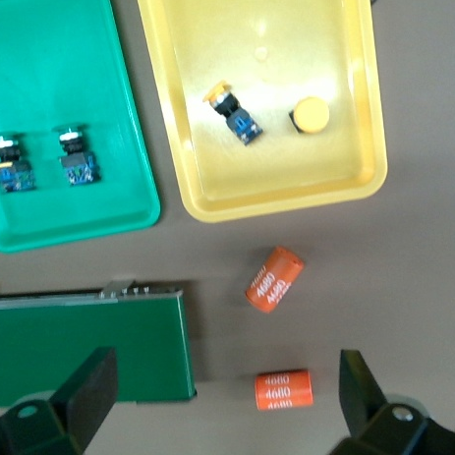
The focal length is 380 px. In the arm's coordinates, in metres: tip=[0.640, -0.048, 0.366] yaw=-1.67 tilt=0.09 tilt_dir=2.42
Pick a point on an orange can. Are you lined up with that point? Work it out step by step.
Orange can: at (281, 268)
Spot straight below the gripper: (260, 214)
Gap right in the picture ~ 0.028 m
Gap up in the picture ~ -0.068 m
Picture right, in the arm's axes = (cos(yaw), sin(yaw)) = (cos(-1.67), sin(-1.67)) = (-0.099, -0.995)
Picture up, in the arm's axes = (-sin(yaw), cos(yaw)) = (0.995, -0.099)
Move = gap right * picture right + gap up * picture up = 0.028 * (-0.099, -0.995) + (-0.068) * (0.995, -0.099) = (-0.070, -0.021) m
Target = tip + move = (0.640, -0.048) + (-0.070, -0.021) = (0.570, -0.069) m
Length of the move = sqrt((-0.070)**2 + (-0.021)**2) = 0.073 m
Lined up (within 0.02 m)? 0.073 >= 0.02, so no
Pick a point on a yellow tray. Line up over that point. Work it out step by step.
Yellow tray: at (286, 42)
Spot straight below the gripper: (260, 214)
Gap right in the picture ~ 0.034 m
Gap up in the picture ~ 0.216 m
Picture right, in the arm's axes = (cos(yaw), sin(yaw)) = (cos(-1.67), sin(-1.67)) = (-0.099, -0.995)
Picture up, in the arm's axes = (-sin(yaw), cos(yaw)) = (0.995, -0.099)
Move = gap right * picture right + gap up * picture up = 0.034 * (-0.099, -0.995) + 0.216 * (0.995, -0.099) = (0.212, -0.055) m
Target = tip + move = (0.640, -0.048) + (0.212, -0.055) = (0.852, -0.103) m
Length of the move = sqrt(0.212**2 + (-0.055)**2) = 0.219 m
Already lined up (within 0.02 m)? 0.219 >= 0.02, so no
